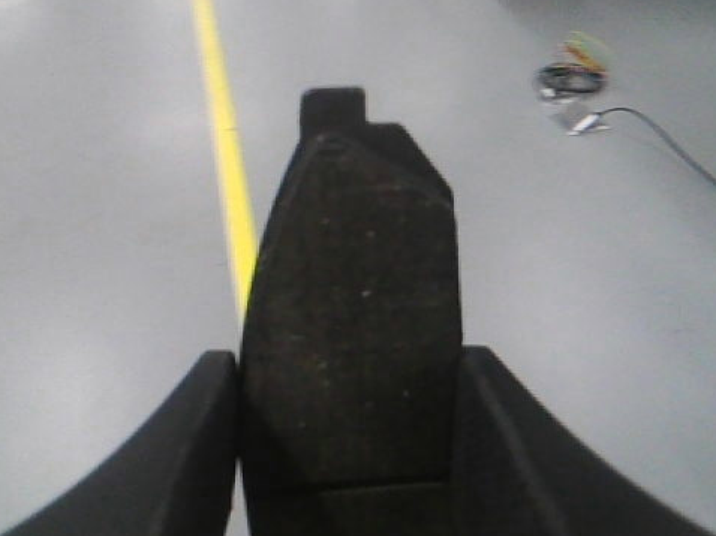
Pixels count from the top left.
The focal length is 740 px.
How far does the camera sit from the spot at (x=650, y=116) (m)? about 2.01 m
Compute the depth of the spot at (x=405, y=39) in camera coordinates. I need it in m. about 2.33 m
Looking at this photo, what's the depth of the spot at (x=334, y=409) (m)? about 0.13 m
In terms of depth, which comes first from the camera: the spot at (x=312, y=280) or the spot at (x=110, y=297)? the spot at (x=312, y=280)
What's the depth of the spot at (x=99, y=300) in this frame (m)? about 1.49 m
